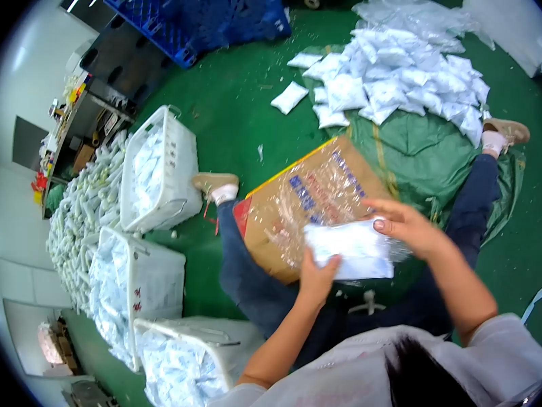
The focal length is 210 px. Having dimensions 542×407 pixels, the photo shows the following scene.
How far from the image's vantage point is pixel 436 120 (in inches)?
23.77

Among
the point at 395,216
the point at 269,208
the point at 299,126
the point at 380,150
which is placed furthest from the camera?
the point at 299,126

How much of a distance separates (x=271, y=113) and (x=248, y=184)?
0.382 meters

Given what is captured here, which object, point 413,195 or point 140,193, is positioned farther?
point 140,193

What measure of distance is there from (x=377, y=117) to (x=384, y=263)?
2.024 feet

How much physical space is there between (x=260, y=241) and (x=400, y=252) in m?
0.396

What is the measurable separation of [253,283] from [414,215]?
16.50 inches

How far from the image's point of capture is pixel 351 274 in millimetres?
339

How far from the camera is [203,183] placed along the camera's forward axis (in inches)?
36.90

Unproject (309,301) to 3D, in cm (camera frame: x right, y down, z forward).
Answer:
(6.8, 18.3, 35.2)

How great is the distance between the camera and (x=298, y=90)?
89.1 cm

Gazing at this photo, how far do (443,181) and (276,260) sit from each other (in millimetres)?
670

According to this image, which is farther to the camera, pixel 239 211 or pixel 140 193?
pixel 140 193

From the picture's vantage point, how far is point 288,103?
0.897m

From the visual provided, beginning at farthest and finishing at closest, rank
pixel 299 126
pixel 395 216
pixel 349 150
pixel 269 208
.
1. pixel 299 126
2. pixel 269 208
3. pixel 349 150
4. pixel 395 216

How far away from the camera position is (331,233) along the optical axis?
1.189 feet

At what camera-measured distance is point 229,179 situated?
2.979 ft

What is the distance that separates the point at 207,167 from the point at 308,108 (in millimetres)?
608

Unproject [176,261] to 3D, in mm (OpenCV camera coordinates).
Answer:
(-474, 290, 936)

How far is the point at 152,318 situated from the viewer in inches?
28.44

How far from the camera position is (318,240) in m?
0.383

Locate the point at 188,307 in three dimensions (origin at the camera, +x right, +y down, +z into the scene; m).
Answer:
(-0.435, 0.540, 0.928)

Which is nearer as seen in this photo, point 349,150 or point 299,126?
point 349,150
